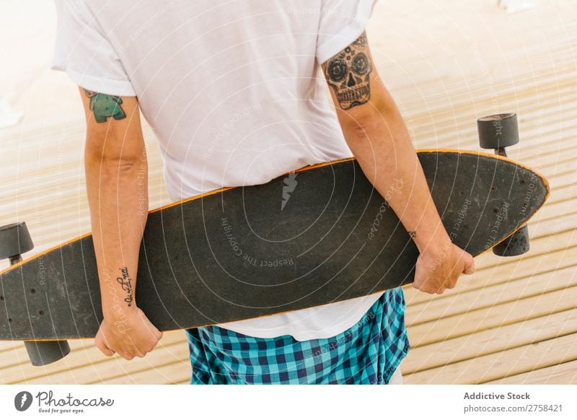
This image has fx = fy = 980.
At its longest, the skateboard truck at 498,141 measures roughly 0.24 m.
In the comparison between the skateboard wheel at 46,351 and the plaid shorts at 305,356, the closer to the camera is the plaid shorts.
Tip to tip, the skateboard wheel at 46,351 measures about 0.07 m.
